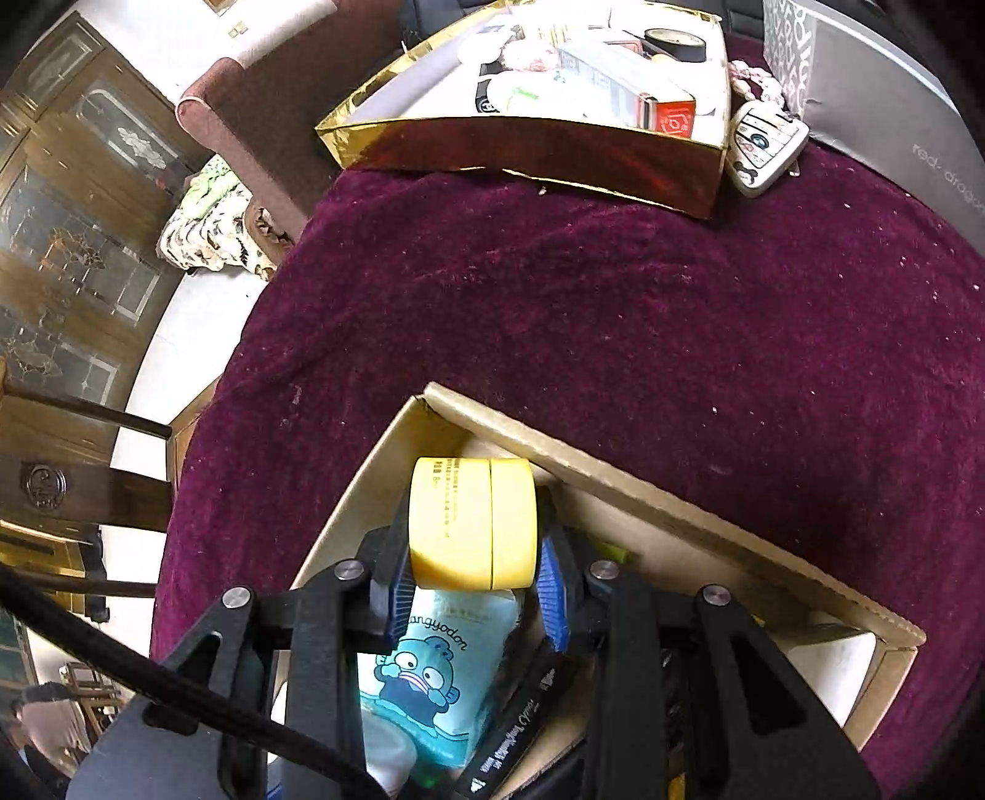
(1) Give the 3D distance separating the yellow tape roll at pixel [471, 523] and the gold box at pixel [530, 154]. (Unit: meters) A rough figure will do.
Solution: approx. 0.16 meters
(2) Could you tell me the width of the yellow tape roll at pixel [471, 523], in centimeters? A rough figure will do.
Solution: approx. 3 centimeters
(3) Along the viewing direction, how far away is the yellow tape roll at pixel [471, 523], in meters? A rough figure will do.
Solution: approx. 0.09 meters
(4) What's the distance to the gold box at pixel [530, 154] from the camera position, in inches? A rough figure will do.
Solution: approx. 6 inches
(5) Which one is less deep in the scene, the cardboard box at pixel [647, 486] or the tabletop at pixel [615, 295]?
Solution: the cardboard box
